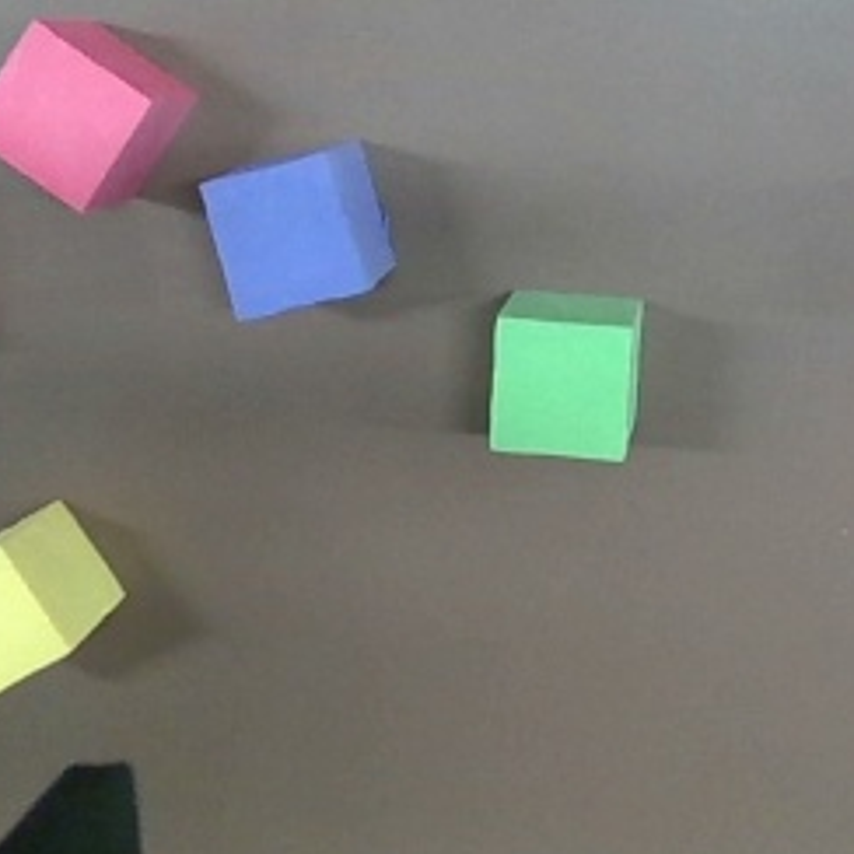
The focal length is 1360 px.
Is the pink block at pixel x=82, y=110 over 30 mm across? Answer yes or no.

Yes

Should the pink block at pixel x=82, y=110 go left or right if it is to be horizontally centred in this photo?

right

